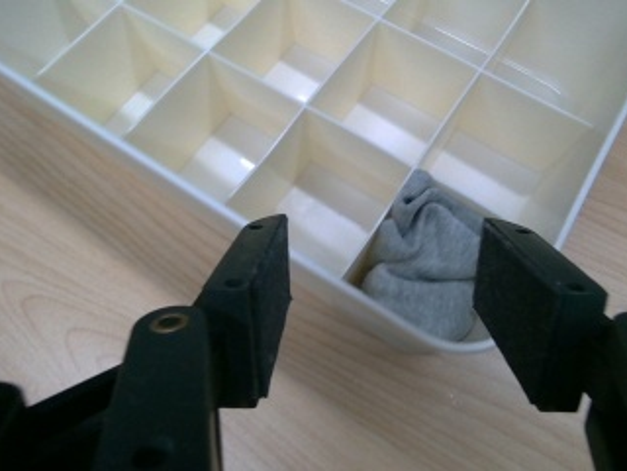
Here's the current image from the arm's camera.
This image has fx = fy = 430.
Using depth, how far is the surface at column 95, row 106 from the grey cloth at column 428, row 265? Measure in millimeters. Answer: 199
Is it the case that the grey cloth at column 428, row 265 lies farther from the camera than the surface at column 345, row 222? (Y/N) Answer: N
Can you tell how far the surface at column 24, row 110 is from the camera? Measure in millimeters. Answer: 262
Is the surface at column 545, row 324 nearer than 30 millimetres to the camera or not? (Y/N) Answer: N
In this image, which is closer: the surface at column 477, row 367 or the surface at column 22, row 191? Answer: surface at column 477, row 367
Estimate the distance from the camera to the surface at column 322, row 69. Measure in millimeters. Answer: 258
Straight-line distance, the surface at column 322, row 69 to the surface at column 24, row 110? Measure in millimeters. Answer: 177
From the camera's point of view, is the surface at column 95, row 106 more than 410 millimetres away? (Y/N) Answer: N
